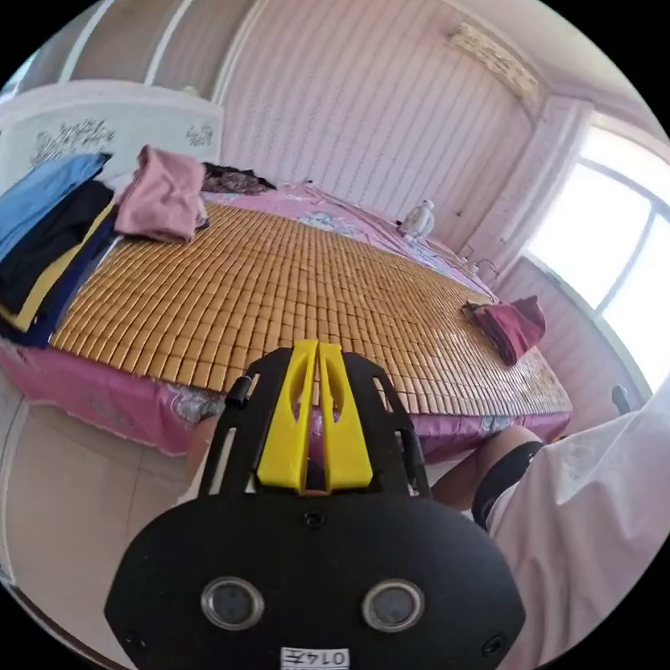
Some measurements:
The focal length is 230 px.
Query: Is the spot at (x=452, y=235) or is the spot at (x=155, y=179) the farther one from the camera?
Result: The spot at (x=452, y=235)
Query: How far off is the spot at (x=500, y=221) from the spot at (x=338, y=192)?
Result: 7 feet
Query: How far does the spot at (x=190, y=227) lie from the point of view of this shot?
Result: 2 feet
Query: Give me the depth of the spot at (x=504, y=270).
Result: 7 feet
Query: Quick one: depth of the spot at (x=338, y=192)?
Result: 8 feet
